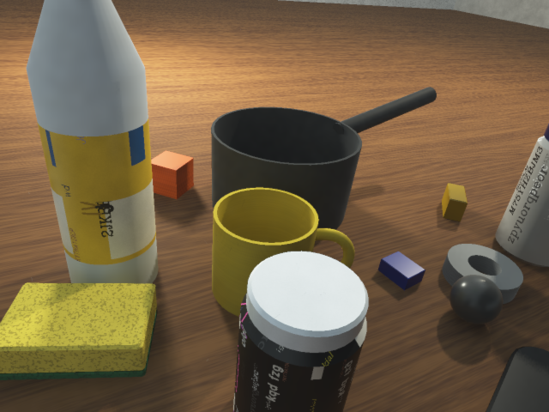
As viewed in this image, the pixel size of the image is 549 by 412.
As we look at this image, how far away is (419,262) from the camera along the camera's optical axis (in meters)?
0.44

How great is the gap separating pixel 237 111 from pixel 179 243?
0.604 feet

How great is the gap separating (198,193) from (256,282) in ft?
1.04

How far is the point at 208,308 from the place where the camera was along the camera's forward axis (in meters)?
0.36

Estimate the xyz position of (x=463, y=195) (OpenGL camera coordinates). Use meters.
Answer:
(0.238, 0.013, -0.524)

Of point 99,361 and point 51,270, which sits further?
point 51,270

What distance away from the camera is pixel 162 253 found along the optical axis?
0.42 metres

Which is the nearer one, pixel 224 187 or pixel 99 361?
pixel 99 361

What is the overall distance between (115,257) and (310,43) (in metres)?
1.34

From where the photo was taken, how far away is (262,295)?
21.4 cm

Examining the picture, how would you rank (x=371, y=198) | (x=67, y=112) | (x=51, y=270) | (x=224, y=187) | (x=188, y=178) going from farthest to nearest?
(x=371, y=198), (x=188, y=178), (x=224, y=187), (x=51, y=270), (x=67, y=112)

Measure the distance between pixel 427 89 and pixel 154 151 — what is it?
39.9 cm

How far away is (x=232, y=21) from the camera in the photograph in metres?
1.77

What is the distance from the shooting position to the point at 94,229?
0.32 m

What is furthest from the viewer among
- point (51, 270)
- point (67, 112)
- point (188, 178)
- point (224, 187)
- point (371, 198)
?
point (371, 198)

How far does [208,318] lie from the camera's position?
13.79 inches

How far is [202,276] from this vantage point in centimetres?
39.3

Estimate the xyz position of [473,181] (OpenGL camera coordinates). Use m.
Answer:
(0.301, 0.037, -0.630)

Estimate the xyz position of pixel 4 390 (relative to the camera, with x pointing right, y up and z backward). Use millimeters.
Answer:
(-181, -124, -279)

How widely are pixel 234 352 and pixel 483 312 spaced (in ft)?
0.69

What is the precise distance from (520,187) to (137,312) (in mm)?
405

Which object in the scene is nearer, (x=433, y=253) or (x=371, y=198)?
(x=433, y=253)

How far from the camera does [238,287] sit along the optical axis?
338 millimetres
